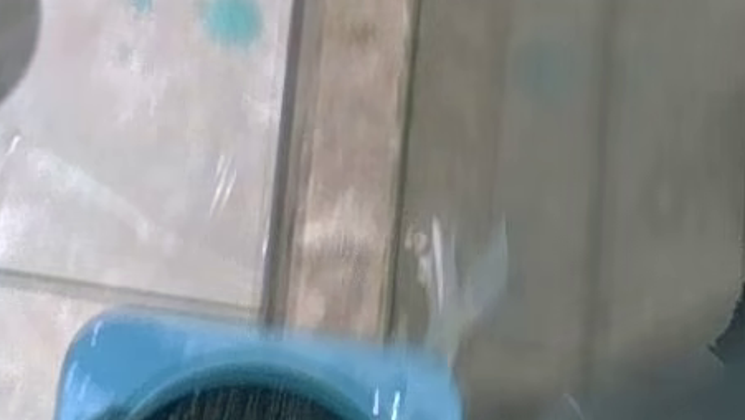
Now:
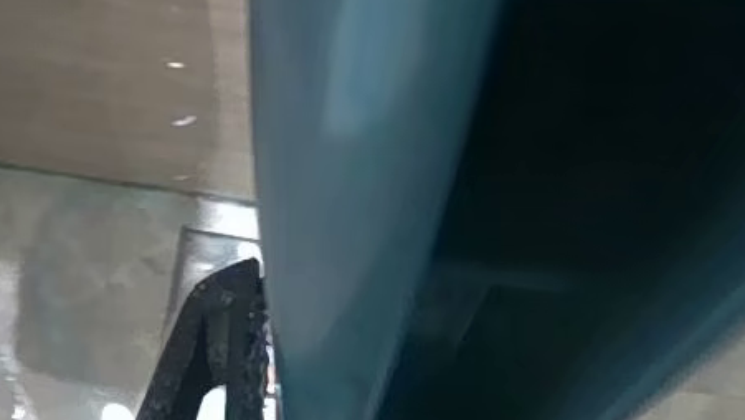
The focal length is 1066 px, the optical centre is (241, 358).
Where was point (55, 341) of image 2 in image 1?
out of view
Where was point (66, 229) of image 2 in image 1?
out of view
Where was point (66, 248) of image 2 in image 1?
out of view
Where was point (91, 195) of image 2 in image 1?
out of view
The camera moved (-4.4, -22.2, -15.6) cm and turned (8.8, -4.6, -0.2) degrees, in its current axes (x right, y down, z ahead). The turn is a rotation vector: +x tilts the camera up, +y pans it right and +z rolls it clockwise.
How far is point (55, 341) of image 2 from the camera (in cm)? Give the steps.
Same point in image 1: out of view, so can't triangulate
Estimated depth: about 69.7 cm
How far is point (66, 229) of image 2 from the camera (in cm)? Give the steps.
Same point in image 1: out of view, so can't triangulate
Estimated depth: about 72.3 cm
